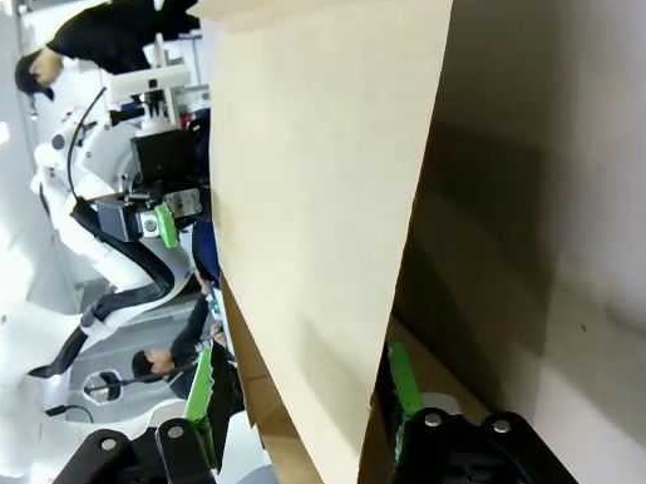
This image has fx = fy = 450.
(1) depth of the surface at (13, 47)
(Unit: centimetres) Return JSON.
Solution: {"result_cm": 405.3}
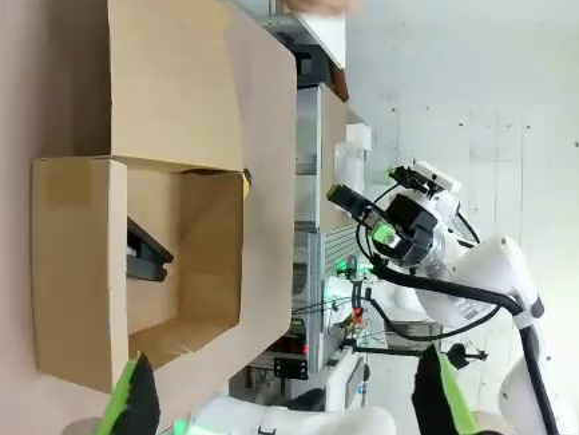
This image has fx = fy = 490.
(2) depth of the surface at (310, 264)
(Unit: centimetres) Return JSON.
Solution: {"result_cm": 199.8}
